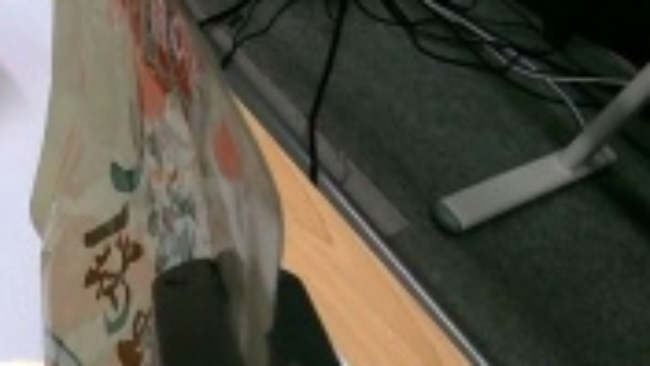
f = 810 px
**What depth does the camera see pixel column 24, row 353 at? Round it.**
About 29 cm

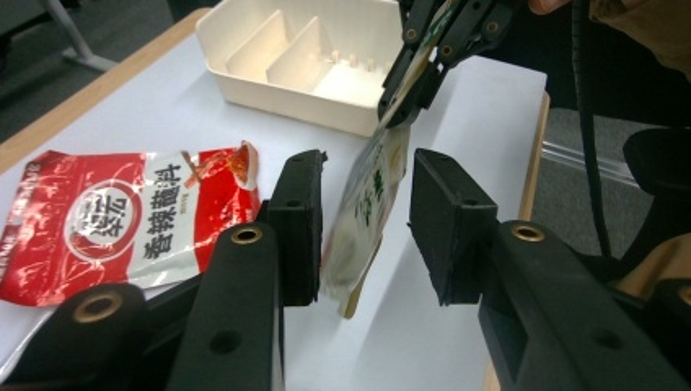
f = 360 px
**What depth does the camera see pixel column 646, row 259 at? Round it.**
About 30 cm

